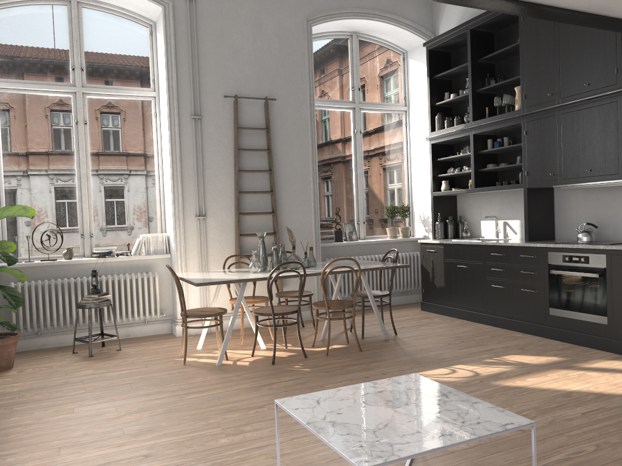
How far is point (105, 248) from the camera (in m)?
6.162
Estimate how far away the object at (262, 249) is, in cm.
557.9
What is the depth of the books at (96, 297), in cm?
562.3
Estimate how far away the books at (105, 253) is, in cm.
615.6
